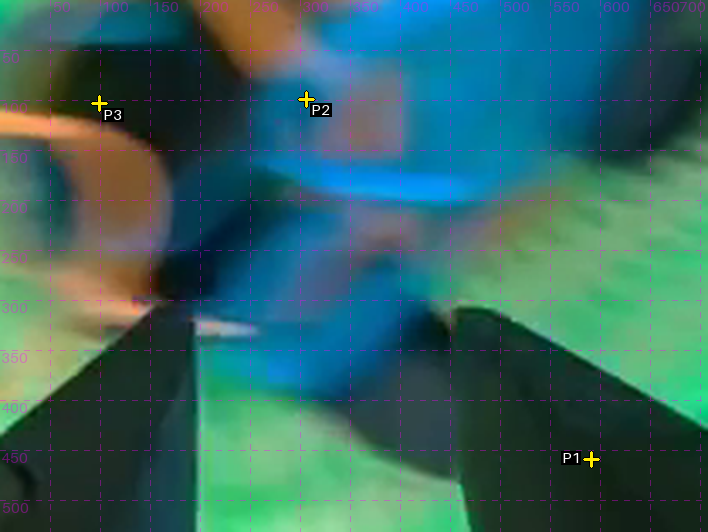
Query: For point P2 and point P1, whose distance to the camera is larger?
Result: point P2
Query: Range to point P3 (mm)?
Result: about 145 mm
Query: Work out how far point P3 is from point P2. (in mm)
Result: about 29 mm
